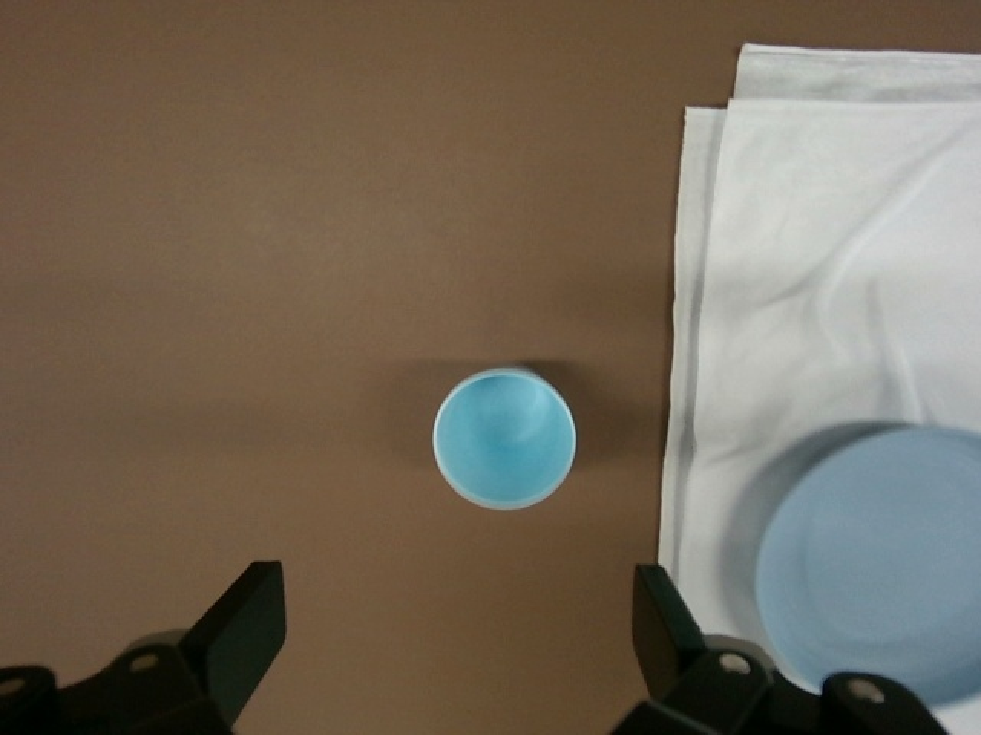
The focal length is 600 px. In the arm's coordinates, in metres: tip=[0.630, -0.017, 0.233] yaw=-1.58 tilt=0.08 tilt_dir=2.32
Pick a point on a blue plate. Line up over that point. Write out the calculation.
Blue plate: pixel (880, 559)
Going straight down, the gripper lands at: (500, 416)
Offset right in the picture: about 0.254 m
Offset up in the picture: about -0.101 m
Picture right, in the arm's axes = (cos(yaw), sin(yaw)) = (cos(-1.58), sin(-1.58)) = (-0.009, -1.000)
Picture up, in the arm's axes = (-sin(yaw), cos(yaw)) = (1.000, -0.009)
Move = offset right * picture right + offset up * picture up = 0.254 * (-0.009, -1.000) + (-0.101) * (1.000, -0.009) = (-0.103, -0.253) m
New position = tip + move = (0.630, -0.017) + (-0.103, -0.253) = (0.527, -0.270) m
Distance to move = sqrt((-0.103)^2 + (-0.253)^2) = 0.273 m
Lined up already (within 0.02 m)? 0.273 >= 0.02, so no
